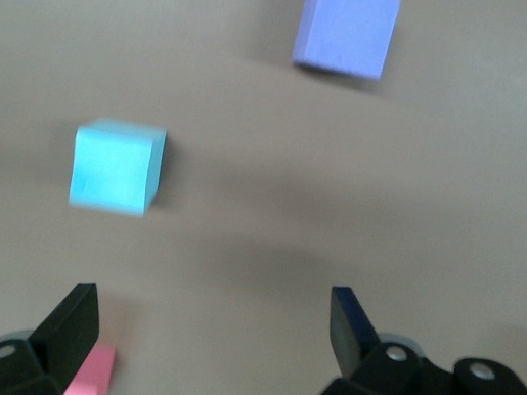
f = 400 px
### How much farther forward along the approach axis is the blue block at (347, 20) than the fingertips? Use cm. Number only.
14.7

### sideways move needed to align with the blue block at (347, 20)? Use cm.
right: 8.9

